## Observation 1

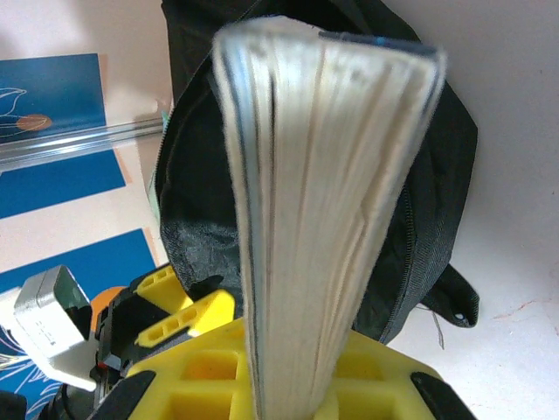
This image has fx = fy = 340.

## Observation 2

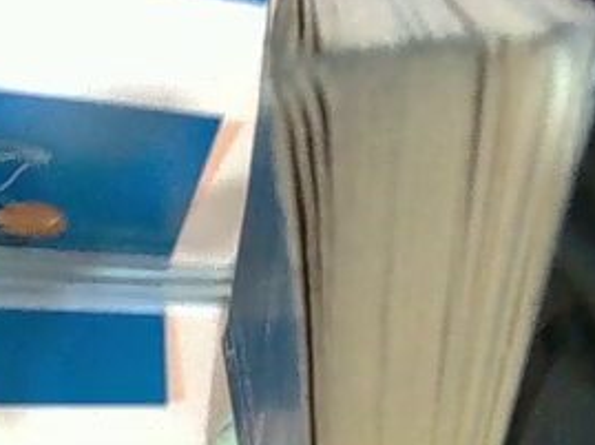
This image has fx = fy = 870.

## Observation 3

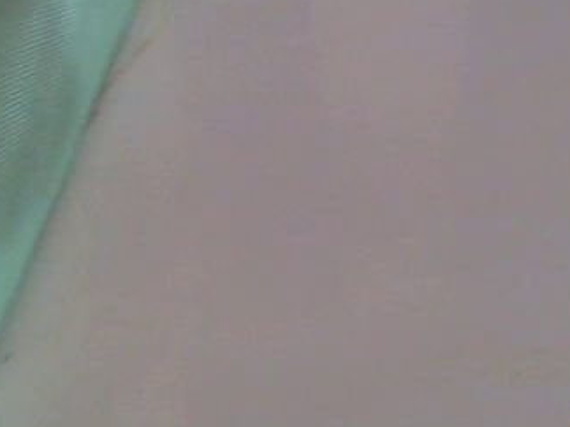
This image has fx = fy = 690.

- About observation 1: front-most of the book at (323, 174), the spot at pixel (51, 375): book at (323, 174)
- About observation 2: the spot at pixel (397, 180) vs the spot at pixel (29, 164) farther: spot at pixel (29, 164)
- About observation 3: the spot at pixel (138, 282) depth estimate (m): 0.199
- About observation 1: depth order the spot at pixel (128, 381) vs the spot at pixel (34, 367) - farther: spot at pixel (34, 367)
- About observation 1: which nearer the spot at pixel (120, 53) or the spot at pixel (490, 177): spot at pixel (490, 177)
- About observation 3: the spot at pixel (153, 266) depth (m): 0.201
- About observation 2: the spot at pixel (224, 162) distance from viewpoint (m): 0.732
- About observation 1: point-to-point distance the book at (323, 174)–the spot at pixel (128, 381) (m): 0.050
